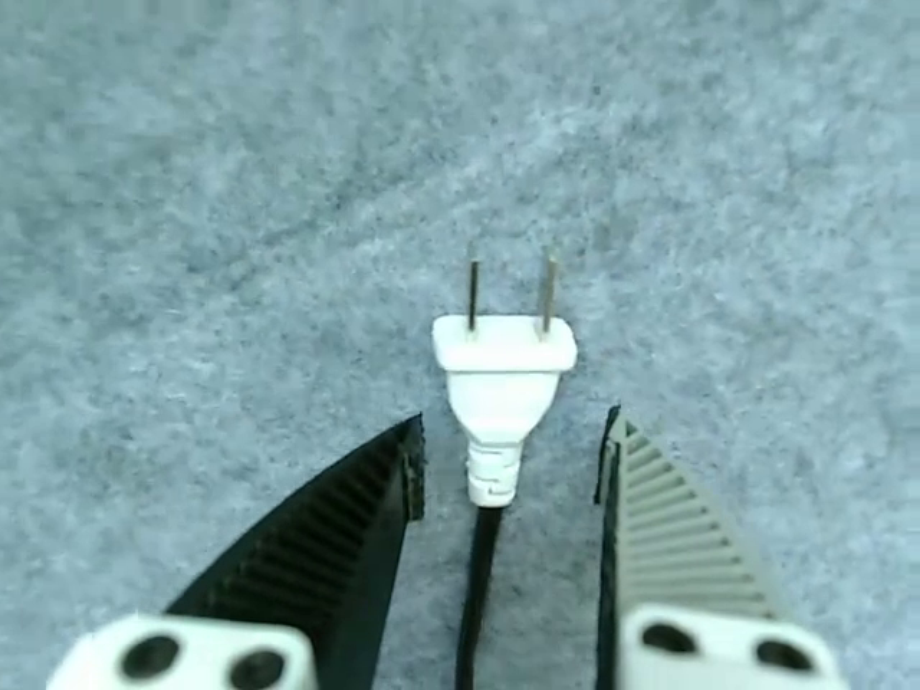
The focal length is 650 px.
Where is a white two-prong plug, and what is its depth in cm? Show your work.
Location: (503, 362)
Endpoints: (449, 393), (573, 363)
Size in the image = sqrt((573 - 449)**2 + (393 - 363)**2) = 128 px
True size ~ 2.3 cm
Depth = focal length * true size / size in the image = 650 * 2.3 / 128 = 11.7 cm
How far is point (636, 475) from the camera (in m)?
0.106
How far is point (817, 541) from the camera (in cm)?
14.3
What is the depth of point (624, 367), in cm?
12.2
